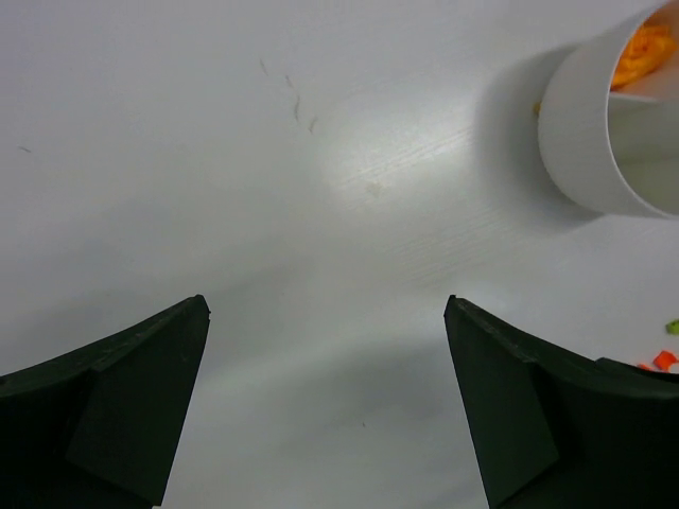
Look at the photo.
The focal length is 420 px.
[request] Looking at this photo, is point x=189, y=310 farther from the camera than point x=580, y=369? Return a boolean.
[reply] true
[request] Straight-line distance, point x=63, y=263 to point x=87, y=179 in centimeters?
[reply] ~6.6 centimeters
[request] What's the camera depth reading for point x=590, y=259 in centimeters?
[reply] ~37.7 centimeters
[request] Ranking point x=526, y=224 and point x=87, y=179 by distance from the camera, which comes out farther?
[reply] point x=526, y=224
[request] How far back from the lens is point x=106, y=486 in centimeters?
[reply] ~8.7 centimeters
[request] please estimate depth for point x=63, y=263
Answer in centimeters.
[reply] ~30.9 centimeters
